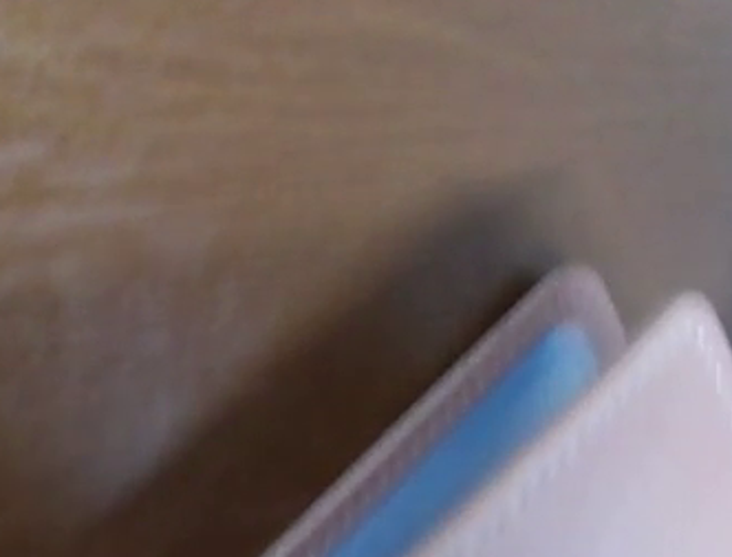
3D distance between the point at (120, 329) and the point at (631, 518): 5.9 cm
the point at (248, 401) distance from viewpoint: 9.7 cm
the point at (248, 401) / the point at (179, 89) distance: 3.4 cm
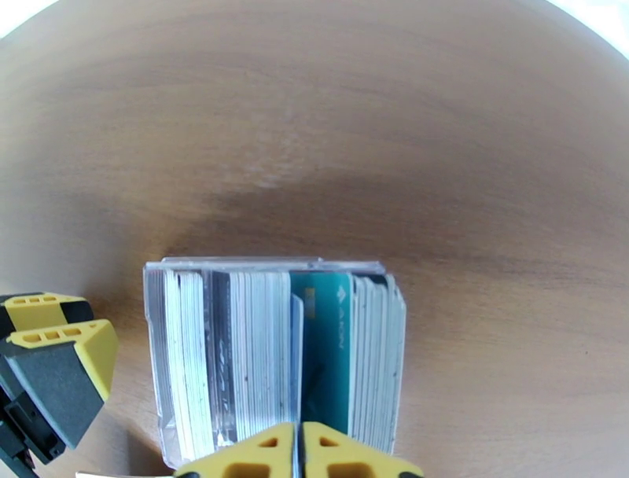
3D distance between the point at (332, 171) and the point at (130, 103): 14.7 cm
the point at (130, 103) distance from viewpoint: 18.1 cm
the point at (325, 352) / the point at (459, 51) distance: 19.9 cm
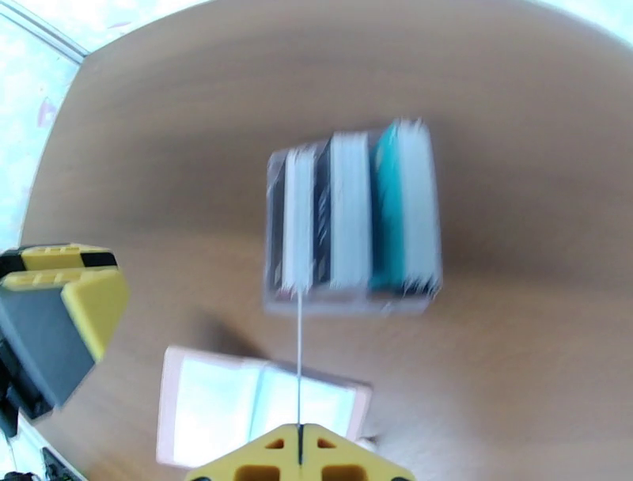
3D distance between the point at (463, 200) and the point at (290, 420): 21.3 cm
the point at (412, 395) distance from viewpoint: 22.1 cm
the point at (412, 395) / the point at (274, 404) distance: 10.7 cm
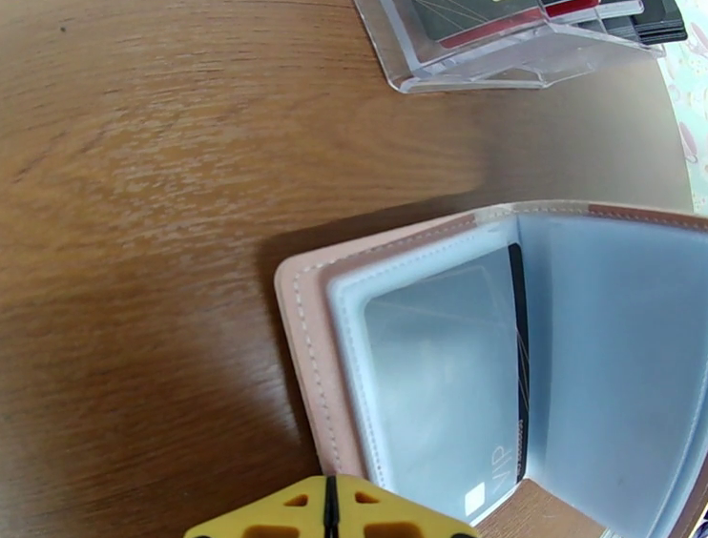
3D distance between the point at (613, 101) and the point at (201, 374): 26.8 cm
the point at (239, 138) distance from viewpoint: 7.9 cm
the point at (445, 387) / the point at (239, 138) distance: 7.7 cm
